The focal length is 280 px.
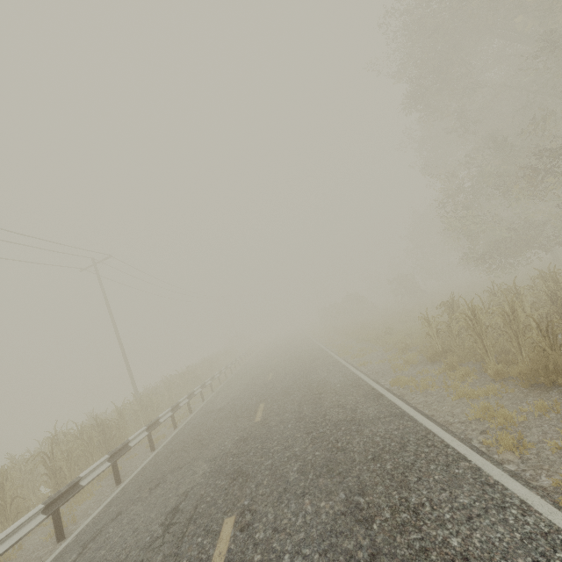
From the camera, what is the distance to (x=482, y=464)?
3740 mm

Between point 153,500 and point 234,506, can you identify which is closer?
point 234,506

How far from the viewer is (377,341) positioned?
15.0 metres

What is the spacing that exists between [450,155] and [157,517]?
28.4 meters

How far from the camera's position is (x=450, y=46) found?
45.5 feet

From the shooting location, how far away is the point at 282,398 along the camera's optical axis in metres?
9.88

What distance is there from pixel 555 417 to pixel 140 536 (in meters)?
6.95

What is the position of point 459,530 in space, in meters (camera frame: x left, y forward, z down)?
(-1.83, 2.88, 2.56)

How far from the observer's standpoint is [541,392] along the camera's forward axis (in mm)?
5254

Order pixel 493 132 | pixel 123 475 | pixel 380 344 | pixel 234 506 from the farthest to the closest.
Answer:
pixel 493 132 > pixel 380 344 > pixel 123 475 > pixel 234 506

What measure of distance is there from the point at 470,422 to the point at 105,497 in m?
8.76

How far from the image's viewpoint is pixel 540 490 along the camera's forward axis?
320 centimetres

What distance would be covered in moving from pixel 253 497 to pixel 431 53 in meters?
19.9

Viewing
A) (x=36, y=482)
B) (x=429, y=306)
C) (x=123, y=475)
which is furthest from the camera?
(x=429, y=306)

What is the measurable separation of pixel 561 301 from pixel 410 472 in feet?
24.0

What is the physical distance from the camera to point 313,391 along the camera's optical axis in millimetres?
9516

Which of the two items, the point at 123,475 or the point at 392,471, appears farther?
the point at 123,475

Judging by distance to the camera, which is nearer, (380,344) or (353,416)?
(353,416)

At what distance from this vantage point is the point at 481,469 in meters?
3.66

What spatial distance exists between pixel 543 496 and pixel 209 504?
183 inches

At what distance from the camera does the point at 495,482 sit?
11.1 ft
